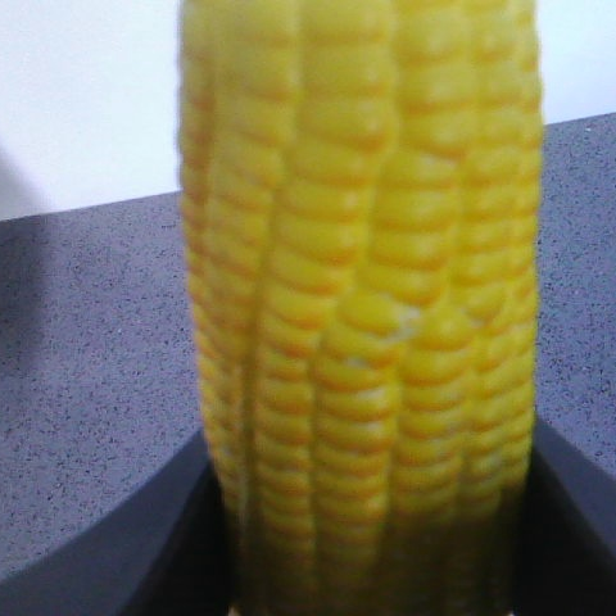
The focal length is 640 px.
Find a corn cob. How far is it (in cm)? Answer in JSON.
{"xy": [359, 137], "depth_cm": 6.9}
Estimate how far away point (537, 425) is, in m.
0.100
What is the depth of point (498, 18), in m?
0.067
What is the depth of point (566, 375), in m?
0.426
